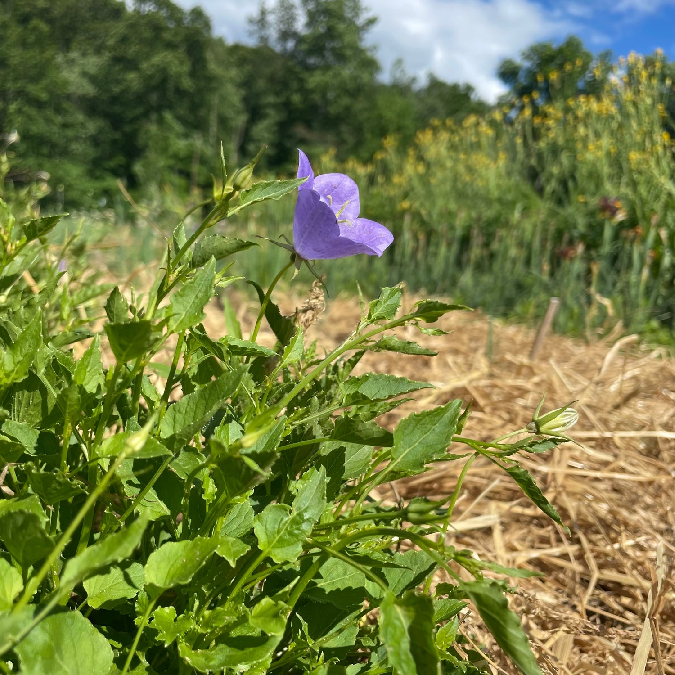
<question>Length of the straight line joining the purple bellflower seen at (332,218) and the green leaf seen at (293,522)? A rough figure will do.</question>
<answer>~4 inches</answer>
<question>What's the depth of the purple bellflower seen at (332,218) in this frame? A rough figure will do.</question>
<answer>~11 inches</answer>
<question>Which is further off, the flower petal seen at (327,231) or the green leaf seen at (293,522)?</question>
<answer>the flower petal</answer>
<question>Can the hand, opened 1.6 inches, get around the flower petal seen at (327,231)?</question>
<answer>yes</answer>
